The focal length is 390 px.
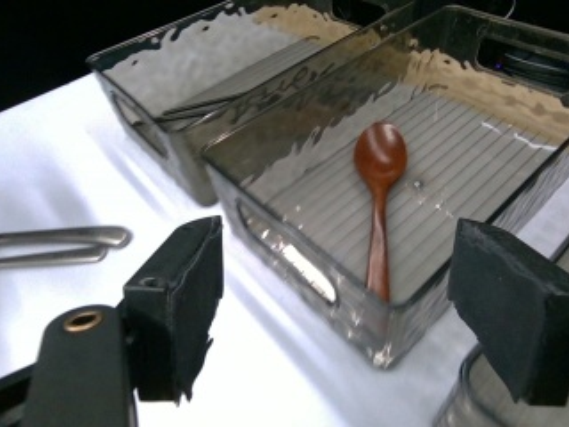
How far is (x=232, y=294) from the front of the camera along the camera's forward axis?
0.257 metres

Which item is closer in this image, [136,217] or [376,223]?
[376,223]

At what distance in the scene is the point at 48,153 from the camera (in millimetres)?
392

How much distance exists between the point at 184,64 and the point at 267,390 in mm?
324

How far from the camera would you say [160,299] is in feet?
0.214

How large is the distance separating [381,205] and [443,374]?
11.7 cm

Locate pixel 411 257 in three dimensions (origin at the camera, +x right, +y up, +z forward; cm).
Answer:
(8.3, -2.8, 24.9)

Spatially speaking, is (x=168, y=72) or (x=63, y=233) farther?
(x=168, y=72)

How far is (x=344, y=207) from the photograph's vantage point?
287 mm

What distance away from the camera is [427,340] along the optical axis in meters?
0.218

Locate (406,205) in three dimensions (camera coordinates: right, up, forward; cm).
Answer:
(8.9, 0.6, 27.7)

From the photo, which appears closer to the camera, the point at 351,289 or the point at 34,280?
the point at 351,289

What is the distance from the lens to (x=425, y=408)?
0.195m

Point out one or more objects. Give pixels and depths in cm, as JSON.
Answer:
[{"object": "brown wooden spoon", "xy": [379, 191], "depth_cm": 28.3}]

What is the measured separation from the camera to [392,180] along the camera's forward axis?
28.9 centimetres

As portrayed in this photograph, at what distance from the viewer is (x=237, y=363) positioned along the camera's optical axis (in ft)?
0.741

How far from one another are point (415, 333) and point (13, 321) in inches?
10.37

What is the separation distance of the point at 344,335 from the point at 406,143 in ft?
0.586
